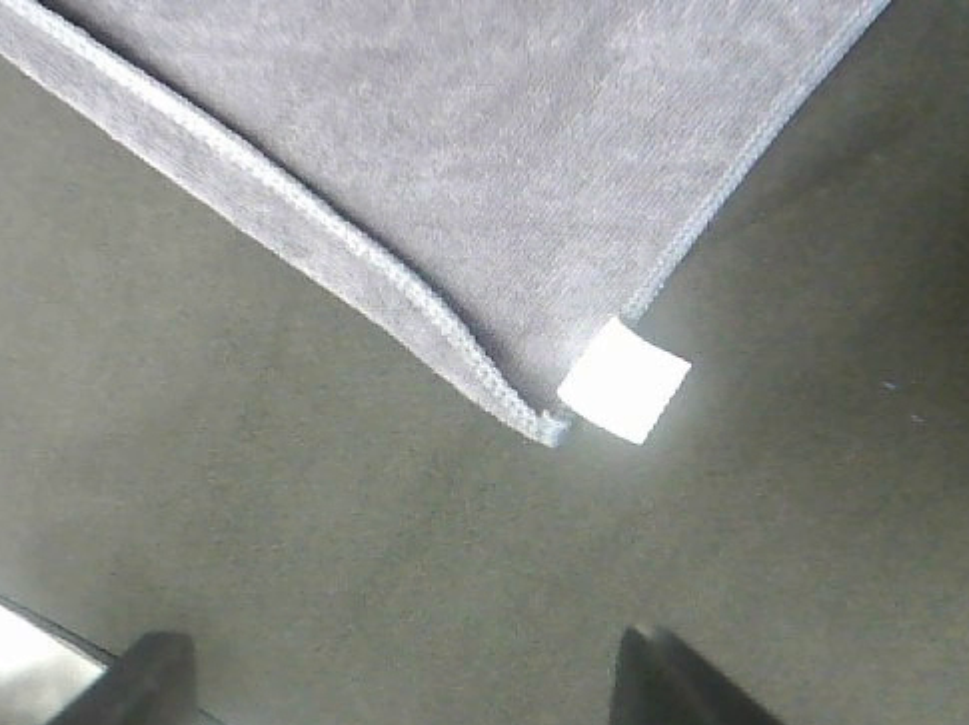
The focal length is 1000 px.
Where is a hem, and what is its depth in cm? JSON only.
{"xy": [384, 276], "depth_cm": 27.3}
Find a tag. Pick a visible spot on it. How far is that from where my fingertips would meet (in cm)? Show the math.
Where the fingertips would meet: pixel (401, 704), depth: about 12.0 cm
Tag: pixel (624, 382), depth: about 26.7 cm
Ahead = object depth - fingertip depth = 26.7 - 12.0 = 14.7 cm
Right of the fingertips: about 6.0 cm
Down from the fingertips: about -4.8 cm
Total distance = sqrt(ahead^2 + right^2 + down^2) = sqrt(14.7^2 + 6.0^2 + (-4.8)^2) = 16.6 cm
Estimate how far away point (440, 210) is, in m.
0.27
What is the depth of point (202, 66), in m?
0.27
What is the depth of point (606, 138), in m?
0.25
